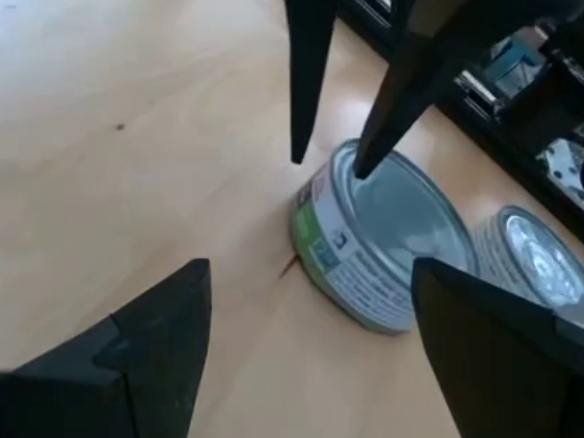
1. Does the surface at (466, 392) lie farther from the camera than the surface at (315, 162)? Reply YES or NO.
NO
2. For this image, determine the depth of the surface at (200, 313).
0.092 m
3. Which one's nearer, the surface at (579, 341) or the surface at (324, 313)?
the surface at (579, 341)
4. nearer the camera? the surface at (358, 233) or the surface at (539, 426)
the surface at (539, 426)
